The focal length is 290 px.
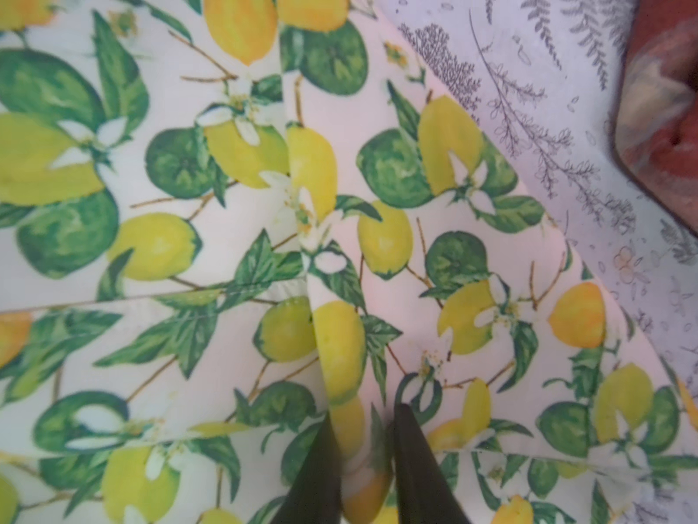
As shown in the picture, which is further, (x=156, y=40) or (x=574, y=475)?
(x=574, y=475)

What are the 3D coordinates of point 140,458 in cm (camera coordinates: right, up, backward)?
(-6.1, -5.4, -9.2)

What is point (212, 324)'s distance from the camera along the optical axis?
0.09m

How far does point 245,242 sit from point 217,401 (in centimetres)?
4.7

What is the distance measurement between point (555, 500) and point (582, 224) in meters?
0.12

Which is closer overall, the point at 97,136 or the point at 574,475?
the point at 97,136

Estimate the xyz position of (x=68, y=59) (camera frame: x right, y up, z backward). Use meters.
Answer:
(-0.073, 0.050, -0.081)

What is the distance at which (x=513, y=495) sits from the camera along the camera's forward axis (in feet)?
0.40

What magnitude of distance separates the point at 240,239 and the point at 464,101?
11.1 centimetres

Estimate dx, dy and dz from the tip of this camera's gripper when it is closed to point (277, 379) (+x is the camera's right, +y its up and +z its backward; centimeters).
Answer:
(-2.9, 1.2, -0.4)

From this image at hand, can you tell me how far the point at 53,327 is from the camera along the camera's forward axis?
0.276 feet

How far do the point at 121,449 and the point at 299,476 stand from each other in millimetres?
60

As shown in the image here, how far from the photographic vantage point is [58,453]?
0.09m

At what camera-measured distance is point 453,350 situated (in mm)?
112

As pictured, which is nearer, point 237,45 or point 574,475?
point 237,45

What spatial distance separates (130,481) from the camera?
0.302 feet

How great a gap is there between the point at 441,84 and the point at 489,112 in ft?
0.14

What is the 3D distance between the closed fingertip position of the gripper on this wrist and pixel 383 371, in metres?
0.02

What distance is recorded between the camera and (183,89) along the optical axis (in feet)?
0.29

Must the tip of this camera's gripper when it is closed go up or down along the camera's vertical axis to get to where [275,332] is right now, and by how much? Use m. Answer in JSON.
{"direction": "up", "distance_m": 0.027}

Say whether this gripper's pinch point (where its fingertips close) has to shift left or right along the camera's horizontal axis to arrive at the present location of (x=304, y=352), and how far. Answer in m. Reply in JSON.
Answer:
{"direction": "left", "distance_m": 0.020}

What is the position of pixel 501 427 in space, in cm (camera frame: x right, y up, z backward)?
(6.2, -6.2, -11.5)

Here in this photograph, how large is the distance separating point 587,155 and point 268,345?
6.77 inches

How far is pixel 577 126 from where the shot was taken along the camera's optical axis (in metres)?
0.14

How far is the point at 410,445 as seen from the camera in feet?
0.24
